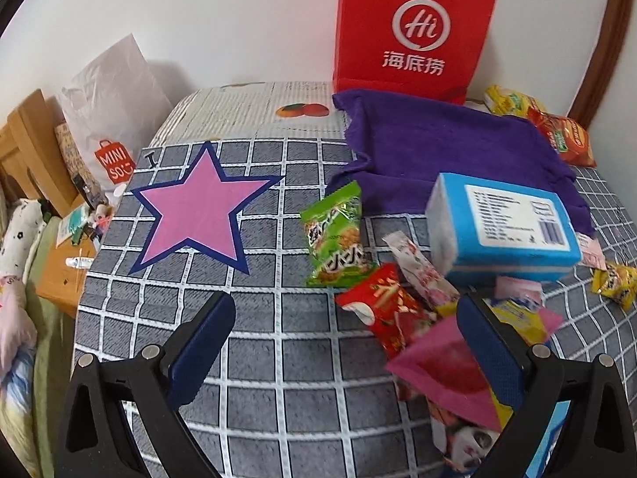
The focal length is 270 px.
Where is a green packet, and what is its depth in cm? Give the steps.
Position in the image: (330, 222)
Endpoints: (326, 196), (341, 286)
Apparent span = √((341 - 326)² + (286 - 196)²) = 91 px
Physical span ≈ 7.3 cm
Depth = focal length · physical span / apparent span = 270 · 7.3 / 91 = 21.7 cm
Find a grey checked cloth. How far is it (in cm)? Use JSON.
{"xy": [296, 399], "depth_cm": 15.5}
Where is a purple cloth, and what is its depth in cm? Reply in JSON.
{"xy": [403, 139], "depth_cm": 35.5}
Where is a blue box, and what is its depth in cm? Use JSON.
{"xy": [488, 228], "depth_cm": 19.7}
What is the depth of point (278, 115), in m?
0.379
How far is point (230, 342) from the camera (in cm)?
17.6
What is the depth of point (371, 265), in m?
0.219
